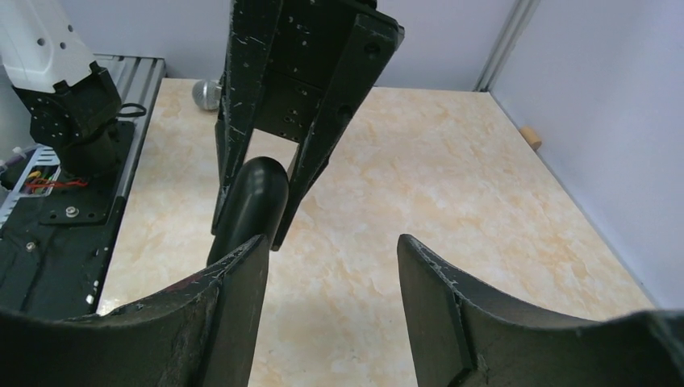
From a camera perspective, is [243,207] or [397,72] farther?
[397,72]

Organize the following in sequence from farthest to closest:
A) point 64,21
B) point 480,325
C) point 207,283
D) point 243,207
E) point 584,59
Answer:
point 584,59
point 64,21
point 243,207
point 207,283
point 480,325

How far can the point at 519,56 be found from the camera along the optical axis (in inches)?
30.03

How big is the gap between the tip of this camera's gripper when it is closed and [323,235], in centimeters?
32.4

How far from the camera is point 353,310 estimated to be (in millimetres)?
408

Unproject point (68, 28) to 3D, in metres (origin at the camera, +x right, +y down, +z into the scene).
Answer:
(-0.283, -0.173, 0.355)

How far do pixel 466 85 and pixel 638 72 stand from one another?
0.381 meters

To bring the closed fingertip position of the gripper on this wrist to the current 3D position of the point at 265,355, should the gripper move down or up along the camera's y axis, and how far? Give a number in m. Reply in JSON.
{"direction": "down", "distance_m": 0.145}

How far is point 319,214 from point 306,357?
0.632 feet

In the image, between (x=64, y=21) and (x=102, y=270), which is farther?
(x=102, y=270)

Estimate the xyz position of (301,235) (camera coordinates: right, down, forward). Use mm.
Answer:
(-55, 53, 465)

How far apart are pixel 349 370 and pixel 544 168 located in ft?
1.730

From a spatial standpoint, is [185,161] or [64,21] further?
[185,161]

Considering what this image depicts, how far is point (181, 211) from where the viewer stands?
46.1cm

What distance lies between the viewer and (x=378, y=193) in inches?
21.31

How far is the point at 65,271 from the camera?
38.1cm

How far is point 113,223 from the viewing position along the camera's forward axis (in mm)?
431

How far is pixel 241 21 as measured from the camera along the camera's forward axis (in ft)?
0.486

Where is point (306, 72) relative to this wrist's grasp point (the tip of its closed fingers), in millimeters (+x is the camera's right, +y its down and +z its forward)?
(-15, -86, 35)

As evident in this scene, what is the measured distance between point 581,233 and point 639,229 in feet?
0.255

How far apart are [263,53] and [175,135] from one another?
1.516 ft

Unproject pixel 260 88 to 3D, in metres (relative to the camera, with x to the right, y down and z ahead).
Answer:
(-0.038, -0.051, 0.164)

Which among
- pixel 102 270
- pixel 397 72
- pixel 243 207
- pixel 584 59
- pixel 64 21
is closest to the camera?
pixel 243 207

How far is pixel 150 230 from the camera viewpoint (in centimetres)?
43.4

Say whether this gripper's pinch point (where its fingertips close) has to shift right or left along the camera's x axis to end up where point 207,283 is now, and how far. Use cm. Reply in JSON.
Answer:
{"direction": "left", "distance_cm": 3.1}

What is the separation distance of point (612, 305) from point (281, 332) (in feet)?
1.465

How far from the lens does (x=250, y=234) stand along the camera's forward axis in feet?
0.503
